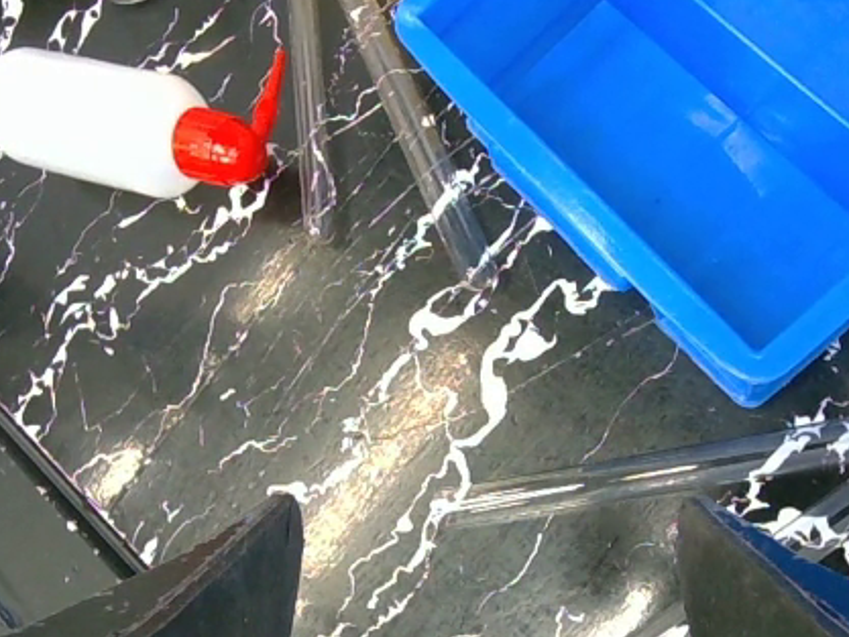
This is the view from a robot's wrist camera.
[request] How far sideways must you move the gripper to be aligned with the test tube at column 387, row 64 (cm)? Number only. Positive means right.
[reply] -5.1
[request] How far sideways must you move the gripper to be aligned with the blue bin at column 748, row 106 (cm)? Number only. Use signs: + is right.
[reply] 10.6
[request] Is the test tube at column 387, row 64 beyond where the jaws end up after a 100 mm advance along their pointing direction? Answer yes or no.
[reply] Yes.
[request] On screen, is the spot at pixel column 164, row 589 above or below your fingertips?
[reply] Below.
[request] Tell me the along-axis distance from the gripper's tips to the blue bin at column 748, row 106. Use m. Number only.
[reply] 0.223
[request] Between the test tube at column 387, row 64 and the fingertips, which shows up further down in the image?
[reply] The fingertips.
